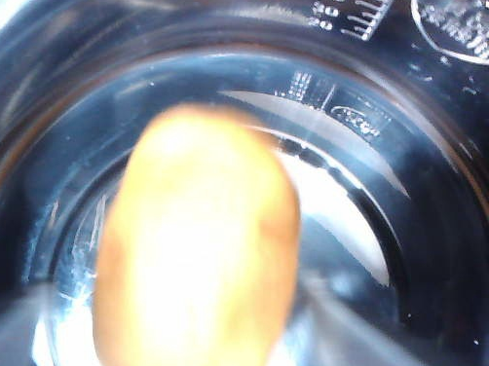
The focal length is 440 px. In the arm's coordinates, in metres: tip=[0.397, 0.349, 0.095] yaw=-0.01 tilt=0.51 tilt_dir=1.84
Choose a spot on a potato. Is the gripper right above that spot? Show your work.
Potato: pixel (197, 293)
Where the gripper would land: (184, 287)
Gap right in the image ~ 0.010 m
Gap up in the image ~ 0.002 m
Image right, in the arm's axes = (cos(yaw), sin(yaw)) = (cos(-0.01), sin(-0.01)) = (1.000, -0.010)
Image up, in the arm's axes = (-sin(yaw), cos(yaw)) = (0.010, 1.000)
Move = gap right * image right + gap up * image up = 0.010 * (1.000, -0.010) + 0.002 * (0.010, 1.000) = (0.010, 0.002) m
Target = tip + move = (0.397, 0.349) + (0.010, 0.002) = (0.407, 0.351) m
Length of the move = sqrt(0.010**2 + 0.002**2) = 0.010 m
Lined up (within 0.02 m)? 0.010 < 0.02, so yes
